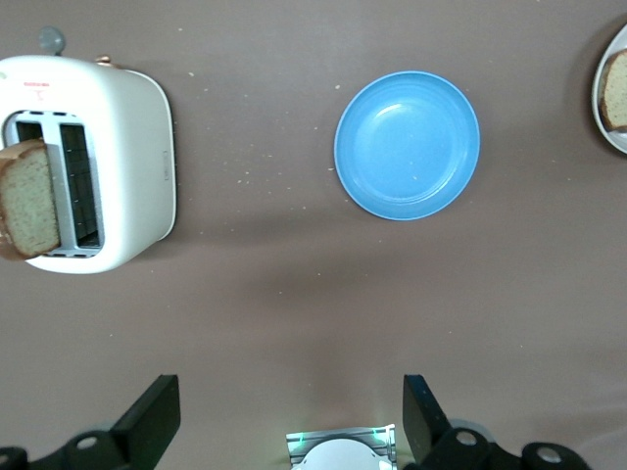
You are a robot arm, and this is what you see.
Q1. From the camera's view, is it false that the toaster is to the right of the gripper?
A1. yes

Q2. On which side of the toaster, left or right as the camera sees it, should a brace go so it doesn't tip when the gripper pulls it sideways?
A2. right

